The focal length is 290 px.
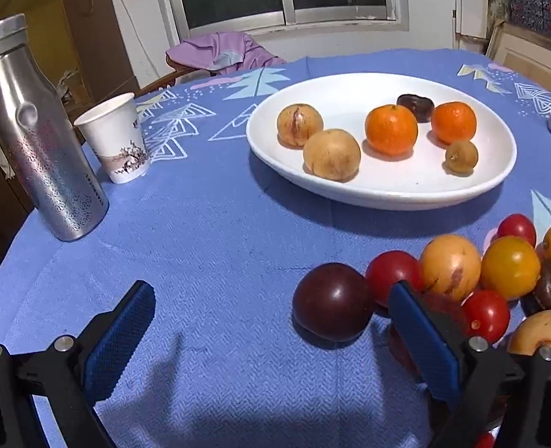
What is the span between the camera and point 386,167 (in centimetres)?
22.3

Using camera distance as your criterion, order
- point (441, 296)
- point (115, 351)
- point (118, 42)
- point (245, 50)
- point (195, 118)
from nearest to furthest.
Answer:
point (115, 351)
point (441, 296)
point (195, 118)
point (245, 50)
point (118, 42)

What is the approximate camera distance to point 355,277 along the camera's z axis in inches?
5.12

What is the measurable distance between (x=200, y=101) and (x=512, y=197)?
443 millimetres

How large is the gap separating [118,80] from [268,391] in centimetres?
135.5

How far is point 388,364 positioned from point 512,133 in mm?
325

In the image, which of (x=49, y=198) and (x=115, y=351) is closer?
(x=115, y=351)

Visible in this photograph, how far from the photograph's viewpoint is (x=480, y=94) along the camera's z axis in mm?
330

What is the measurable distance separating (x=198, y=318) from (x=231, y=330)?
2.2 cm

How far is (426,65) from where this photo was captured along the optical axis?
1.413 ft

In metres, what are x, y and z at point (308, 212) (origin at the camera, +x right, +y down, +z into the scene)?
(0.024, -0.008, 0.211)

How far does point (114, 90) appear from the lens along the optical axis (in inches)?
39.27

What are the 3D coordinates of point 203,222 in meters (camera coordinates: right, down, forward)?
(-0.057, -0.001, 0.222)

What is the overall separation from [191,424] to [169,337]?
2.20 inches

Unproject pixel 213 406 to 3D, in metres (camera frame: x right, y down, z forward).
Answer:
(-0.031, 0.093, 0.122)

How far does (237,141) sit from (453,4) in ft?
5.019

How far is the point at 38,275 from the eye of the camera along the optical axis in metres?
0.194

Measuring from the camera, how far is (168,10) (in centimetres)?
102.3

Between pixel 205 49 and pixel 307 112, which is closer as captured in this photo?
pixel 307 112

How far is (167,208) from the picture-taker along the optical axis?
24.2 centimetres

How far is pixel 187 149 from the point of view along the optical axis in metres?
0.315

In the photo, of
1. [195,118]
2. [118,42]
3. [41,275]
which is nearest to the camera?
[41,275]

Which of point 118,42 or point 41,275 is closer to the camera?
point 41,275
